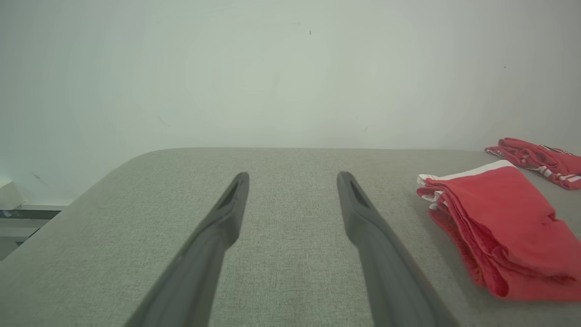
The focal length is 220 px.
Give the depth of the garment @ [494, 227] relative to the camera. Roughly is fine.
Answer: 210 mm
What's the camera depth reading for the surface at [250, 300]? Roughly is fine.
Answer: 200 mm
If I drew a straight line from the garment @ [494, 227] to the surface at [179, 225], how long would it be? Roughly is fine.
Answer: 347 mm
